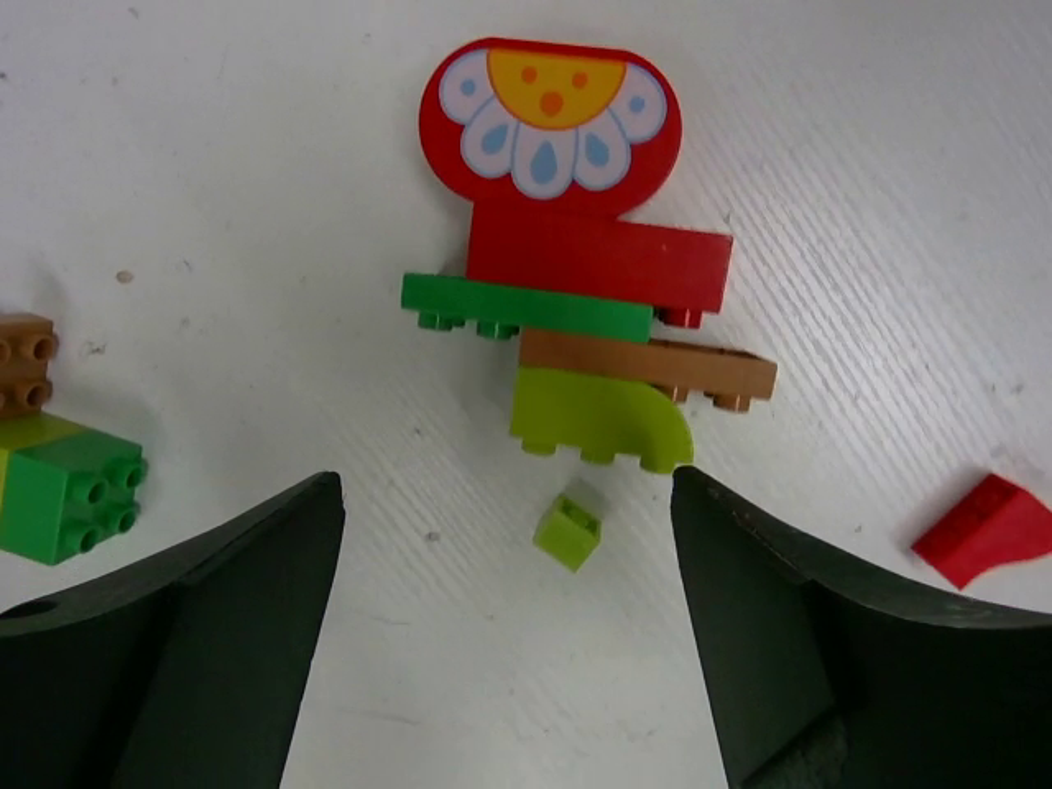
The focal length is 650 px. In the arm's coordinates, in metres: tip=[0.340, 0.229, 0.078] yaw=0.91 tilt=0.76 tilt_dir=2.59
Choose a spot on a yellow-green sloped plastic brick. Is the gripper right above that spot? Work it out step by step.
Yellow-green sloped plastic brick: pixel (609, 418)
Going straight down, the gripper lands at: (519, 459)
Gap right in the picture ≈ 0.024 m
Gap up in the picture ≈ 0.012 m
Picture right, in the arm's axes = (cos(yaw), sin(yaw)) = (cos(0.91), sin(0.91)) = (0.614, 0.790)
Picture up, in the arm's axes = (-sin(yaw), cos(yaw)) = (-0.790, 0.614)
Move = gap right × picture right + gap up × picture up = 0.024 × (0.614, 0.790) + 0.012 × (-0.790, 0.614) = (0.005, 0.026) m
Target = tip + move = (0.340, 0.229) + (0.005, 0.026) = (0.345, 0.255) m
Length of the move = √(0.005² + 0.026²) = 0.026 m
Lined up (within 0.02 m)? 0.026 ≥ 0.02, so no
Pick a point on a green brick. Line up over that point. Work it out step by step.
Green brick: pixel (71, 485)
Going straight down, the gripper lands at: (519, 459)
Gap right in the picture ≈ -0.134 m
Gap up in the picture ≈ -0.010 m
Picture right, in the arm's axes = (cos(yaw), sin(yaw)) = (cos(0.91), sin(0.91)) = (0.614, 0.790)
Picture up, in the arm's axes = (-sin(yaw), cos(yaw)) = (-0.790, 0.614)
Move = gap right × picture right + gap up × picture up = -0.134 × (0.614, 0.790) + (-0.010) × (-0.790, 0.614) = (-0.074, -0.112) m
Target = tip + move = (0.340, 0.229) + (-0.074, -0.112) = (0.266, 0.117) m
Length of the move = √((-0.074)² + (-0.112)²) = 0.134 m
Lined up before the move (within 0.02 m)? 0.134 ≥ 0.02, so no
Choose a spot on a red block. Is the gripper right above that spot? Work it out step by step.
Red block: pixel (669, 270)
Going straight down, the gripper lands at: (519, 459)
Gap right in the picture ≈ 0.037 m
Gap up in the picture ≈ 0.048 m
Picture right, in the arm's axes = (cos(yaw), sin(yaw)) = (cos(0.91), sin(0.91)) = (0.614, 0.790)
Picture up, in the arm's axes = (-sin(yaw), cos(yaw)) = (-0.790, 0.614)
Move = gap right × picture right + gap up × picture up = 0.037 × (0.614, 0.790) + 0.048 × (-0.790, 0.614) = (-0.015, 0.059) m
Target = tip + move = (0.340, 0.229) + (-0.015, 0.059) = (0.325, 0.288) m
Length of the move = √((-0.015)² + 0.059²) = 0.061 m
Lined up (within 0.02 m)? 0.061 ≥ 0.02, so no
